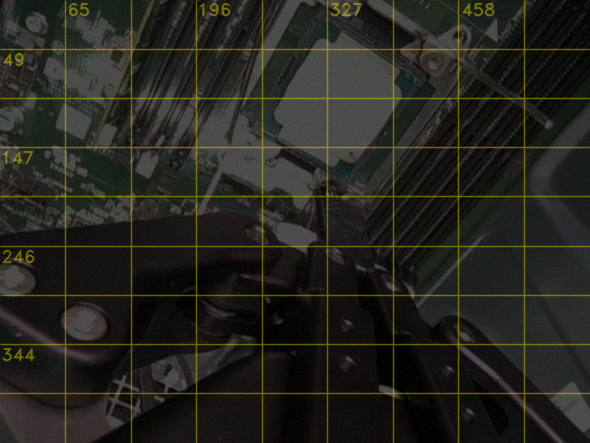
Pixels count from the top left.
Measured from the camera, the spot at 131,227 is 3.8 in away.
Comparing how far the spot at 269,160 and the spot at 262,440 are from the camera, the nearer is the spot at 262,440.
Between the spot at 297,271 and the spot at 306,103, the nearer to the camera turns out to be the spot at 297,271.
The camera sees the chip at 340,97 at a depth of 8.4 in.
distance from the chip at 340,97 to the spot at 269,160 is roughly 1.7 in
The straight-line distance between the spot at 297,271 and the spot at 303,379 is 1.9 in.
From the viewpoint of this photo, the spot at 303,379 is 3.1 in away.
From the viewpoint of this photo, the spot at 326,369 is 3.2 in away.
